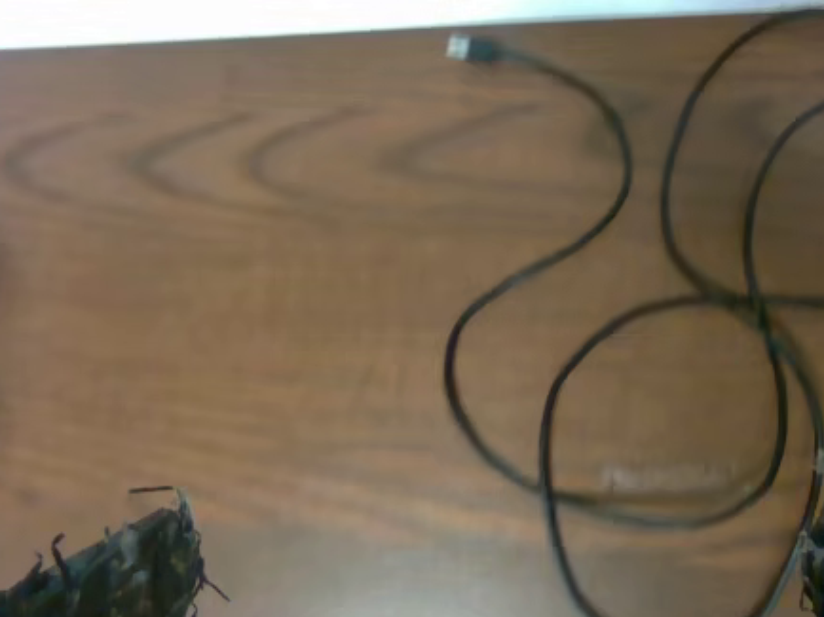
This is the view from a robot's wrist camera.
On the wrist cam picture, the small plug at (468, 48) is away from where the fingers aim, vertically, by 7.7 cm up.
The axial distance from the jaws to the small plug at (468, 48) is 38.6 cm.
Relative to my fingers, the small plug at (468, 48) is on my left.
